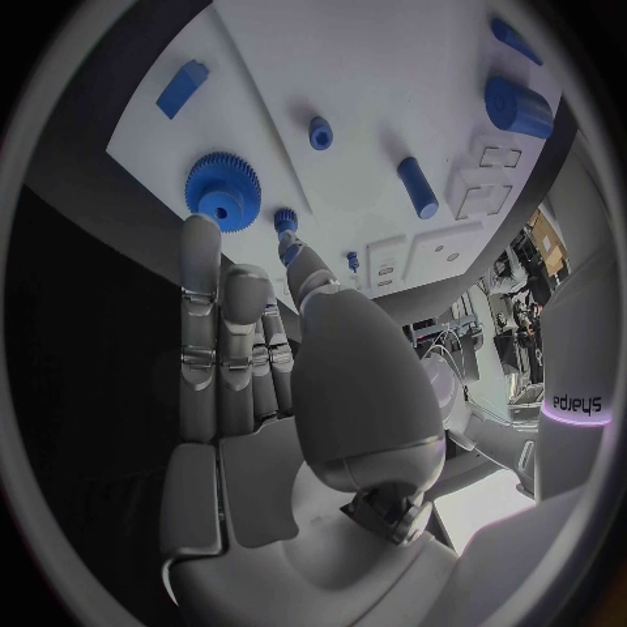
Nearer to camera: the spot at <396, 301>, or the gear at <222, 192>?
the gear at <222, 192>
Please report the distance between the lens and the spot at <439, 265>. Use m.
0.250 metres
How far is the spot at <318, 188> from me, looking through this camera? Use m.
0.122 metres
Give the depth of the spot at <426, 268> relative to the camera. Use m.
0.255 metres
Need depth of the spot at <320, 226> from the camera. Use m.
0.165 metres
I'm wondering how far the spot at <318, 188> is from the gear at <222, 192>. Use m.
0.070 metres
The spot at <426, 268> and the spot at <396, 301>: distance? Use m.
0.153 metres
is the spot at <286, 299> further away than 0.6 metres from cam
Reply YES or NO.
NO
